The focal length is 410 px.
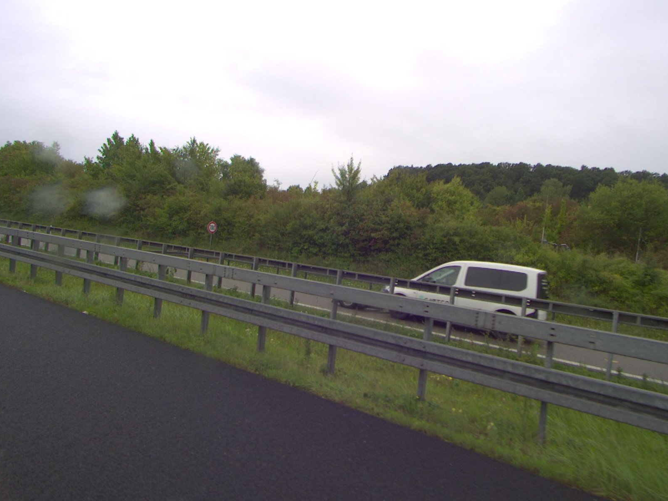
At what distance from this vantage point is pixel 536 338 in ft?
13.3

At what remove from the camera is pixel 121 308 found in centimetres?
790

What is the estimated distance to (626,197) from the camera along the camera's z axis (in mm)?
41149

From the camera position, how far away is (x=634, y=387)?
6.04 meters

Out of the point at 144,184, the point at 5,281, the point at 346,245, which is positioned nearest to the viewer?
the point at 5,281

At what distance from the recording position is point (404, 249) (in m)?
23.5

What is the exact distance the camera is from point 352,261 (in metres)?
25.6

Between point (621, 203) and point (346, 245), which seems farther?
point (621, 203)

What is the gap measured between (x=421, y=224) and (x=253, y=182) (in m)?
18.2

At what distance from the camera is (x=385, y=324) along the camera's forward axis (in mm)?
8830

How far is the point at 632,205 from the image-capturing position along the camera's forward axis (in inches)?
1612

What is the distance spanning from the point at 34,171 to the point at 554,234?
71.6 m

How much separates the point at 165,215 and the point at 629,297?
108 feet

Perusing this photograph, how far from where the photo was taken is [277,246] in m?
29.1

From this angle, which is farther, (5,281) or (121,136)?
(121,136)

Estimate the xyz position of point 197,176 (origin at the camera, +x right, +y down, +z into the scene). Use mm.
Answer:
(-12971, -6766, 40171)

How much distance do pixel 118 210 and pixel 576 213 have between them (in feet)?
177

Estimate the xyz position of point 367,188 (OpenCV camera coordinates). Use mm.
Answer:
(2659, -4717, 32766)

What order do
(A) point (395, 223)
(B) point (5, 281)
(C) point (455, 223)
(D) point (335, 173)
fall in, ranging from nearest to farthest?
(B) point (5, 281), (C) point (455, 223), (A) point (395, 223), (D) point (335, 173)

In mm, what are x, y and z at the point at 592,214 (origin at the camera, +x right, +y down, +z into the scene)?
(27720, -3743, 43130)

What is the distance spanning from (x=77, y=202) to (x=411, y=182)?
36955mm

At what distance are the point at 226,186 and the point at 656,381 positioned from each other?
3924 cm

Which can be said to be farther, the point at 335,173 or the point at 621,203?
the point at 621,203
